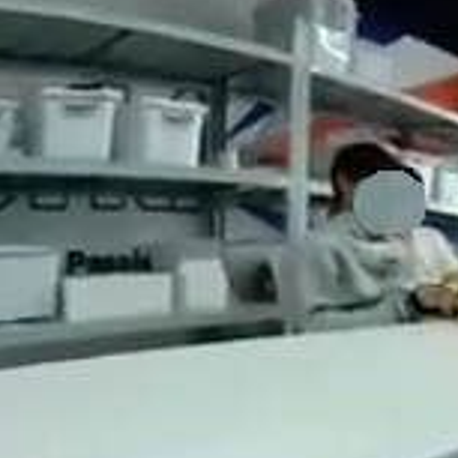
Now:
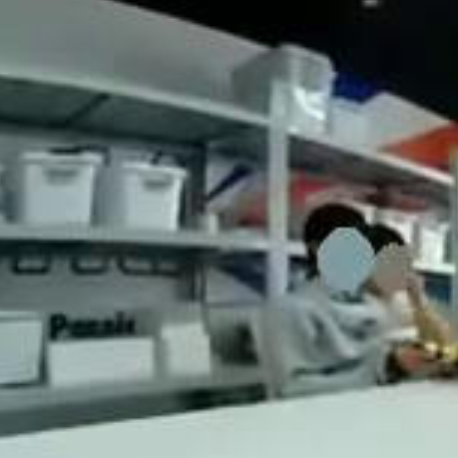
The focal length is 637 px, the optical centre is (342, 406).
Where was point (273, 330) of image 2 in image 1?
[294, 268]
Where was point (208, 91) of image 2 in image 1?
[229, 29]
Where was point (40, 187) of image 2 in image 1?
[58, 122]
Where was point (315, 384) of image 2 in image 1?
[333, 321]
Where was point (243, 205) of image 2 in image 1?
[265, 143]
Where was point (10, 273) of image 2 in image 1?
[27, 209]
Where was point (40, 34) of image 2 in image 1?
out of view
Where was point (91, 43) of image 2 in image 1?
out of view
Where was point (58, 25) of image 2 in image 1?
out of view
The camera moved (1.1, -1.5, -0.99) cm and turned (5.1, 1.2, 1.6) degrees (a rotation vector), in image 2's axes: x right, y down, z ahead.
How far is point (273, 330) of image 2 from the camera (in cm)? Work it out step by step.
Match in image 1: (294, 268)
Lens distortion: small
Corrected for the turn = (294, 268) rotated by (-5.1, -1.2, -1.6) degrees = (278, 328)
Shift in x = 278 - 273 = 5 px, too small to triangulate
Depth by eye ≈ 187.8 cm
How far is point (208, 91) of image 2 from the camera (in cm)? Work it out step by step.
Match in image 1: (229, 29)
Lens distortion: too large to triangulate
Depth by eye ≈ 307.4 cm
